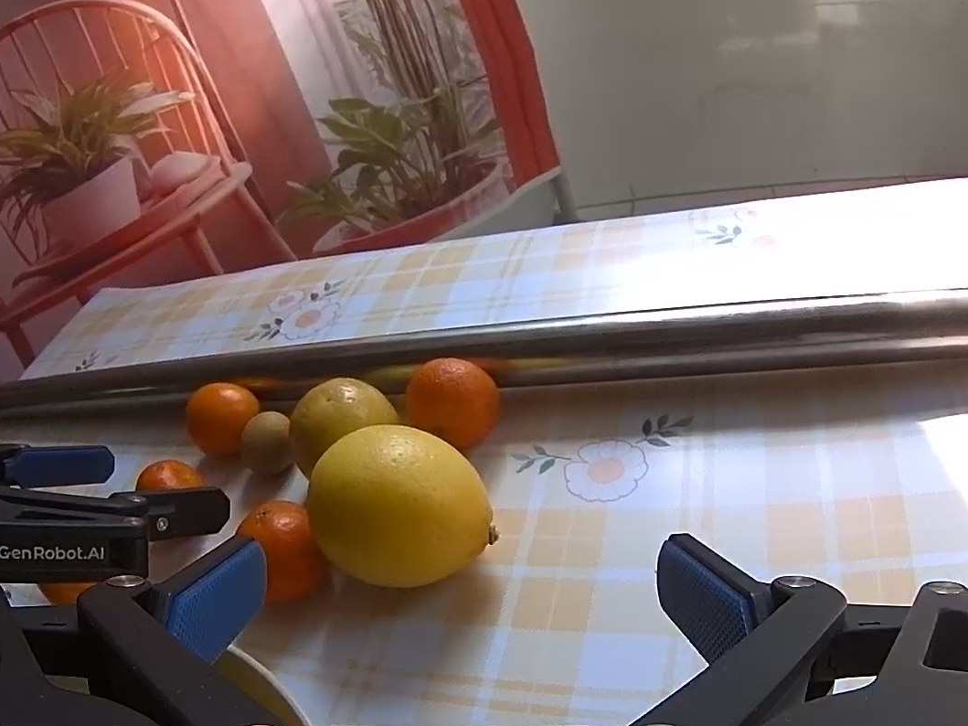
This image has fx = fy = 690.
The physical width of the yellow fruit at column 398, row 508 comes out to 58 mm.
The yellow fruit at column 398, row 508 has a depth from the camera of 209 mm.
The estimated depth of the long metal tube from the camera is 222 mm.
